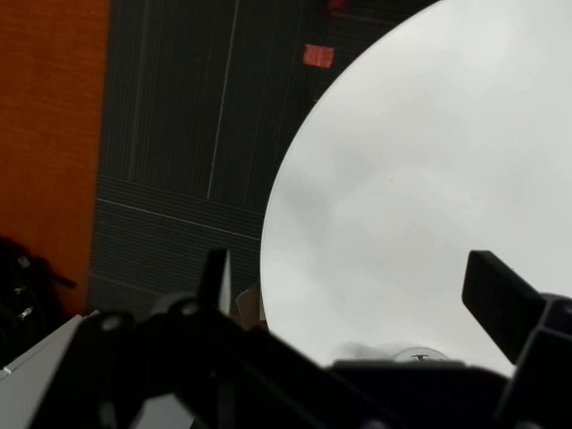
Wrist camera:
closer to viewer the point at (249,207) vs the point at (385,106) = the point at (385,106)
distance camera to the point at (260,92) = 116 cm
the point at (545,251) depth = 45 cm
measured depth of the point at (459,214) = 45 cm
